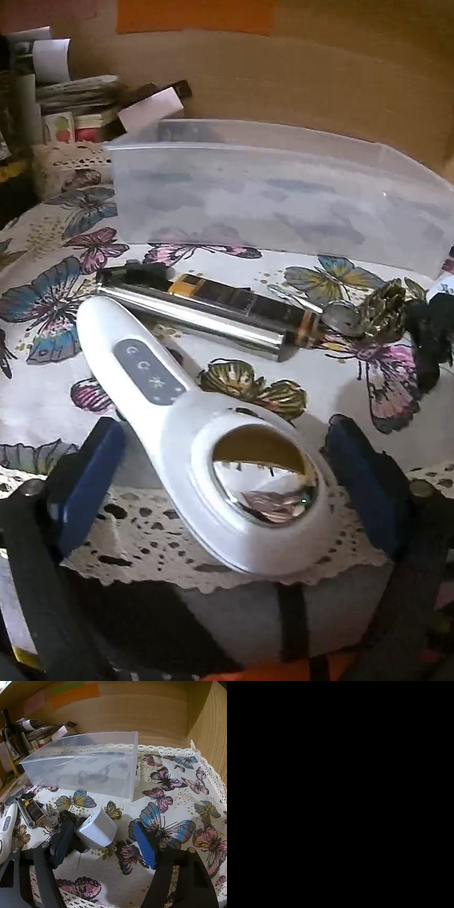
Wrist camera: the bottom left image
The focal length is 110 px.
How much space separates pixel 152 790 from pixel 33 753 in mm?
295

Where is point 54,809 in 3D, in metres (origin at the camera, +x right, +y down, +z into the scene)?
(-0.103, 0.026, 0.168)

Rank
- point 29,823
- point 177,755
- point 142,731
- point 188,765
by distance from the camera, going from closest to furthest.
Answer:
point 29,823
point 188,765
point 177,755
point 142,731

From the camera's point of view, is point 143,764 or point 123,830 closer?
point 123,830

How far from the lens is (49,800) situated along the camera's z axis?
0.18m

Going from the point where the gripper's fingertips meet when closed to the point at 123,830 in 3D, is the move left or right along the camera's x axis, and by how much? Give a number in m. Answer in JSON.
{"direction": "right", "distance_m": 0.025}

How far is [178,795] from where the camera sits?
6.83 inches

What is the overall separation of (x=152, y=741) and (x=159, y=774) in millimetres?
209

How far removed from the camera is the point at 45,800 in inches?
7.28

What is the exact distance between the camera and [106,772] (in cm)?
14.9

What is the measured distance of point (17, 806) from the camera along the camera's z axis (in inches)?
6.55

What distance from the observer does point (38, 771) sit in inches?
7.15

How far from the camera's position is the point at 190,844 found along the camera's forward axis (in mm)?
102

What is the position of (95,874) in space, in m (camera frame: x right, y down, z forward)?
(-0.018, 0.088, 0.094)

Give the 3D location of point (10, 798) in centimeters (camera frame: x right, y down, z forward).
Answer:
(-27.9, 0.7, 19.5)

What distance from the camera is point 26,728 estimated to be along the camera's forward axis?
0.794 feet

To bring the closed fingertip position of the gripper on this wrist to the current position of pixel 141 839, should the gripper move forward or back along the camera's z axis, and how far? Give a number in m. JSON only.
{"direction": "back", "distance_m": 0.040}

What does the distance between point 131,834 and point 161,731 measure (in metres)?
0.37

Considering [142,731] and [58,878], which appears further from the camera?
[142,731]

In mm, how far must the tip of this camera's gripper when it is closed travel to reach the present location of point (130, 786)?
69

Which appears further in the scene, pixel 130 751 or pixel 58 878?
pixel 130 751

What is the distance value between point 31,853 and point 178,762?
0.35 meters

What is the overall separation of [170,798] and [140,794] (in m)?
0.06

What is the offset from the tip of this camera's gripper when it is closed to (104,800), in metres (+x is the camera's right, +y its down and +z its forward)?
(-0.004, -0.029, 0.049)

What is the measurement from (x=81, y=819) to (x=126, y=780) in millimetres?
82

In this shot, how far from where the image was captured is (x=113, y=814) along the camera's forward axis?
156mm

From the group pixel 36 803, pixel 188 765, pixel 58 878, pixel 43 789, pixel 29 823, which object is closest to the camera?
pixel 58 878
